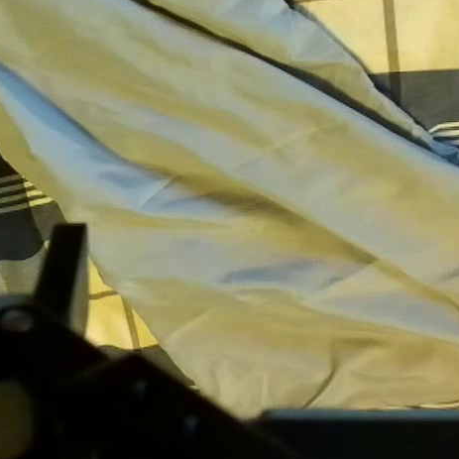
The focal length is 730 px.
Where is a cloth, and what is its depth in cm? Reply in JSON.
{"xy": [178, 105], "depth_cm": 68.3}
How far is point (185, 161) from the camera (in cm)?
70.8
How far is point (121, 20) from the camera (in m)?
0.646
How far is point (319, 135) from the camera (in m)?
0.666
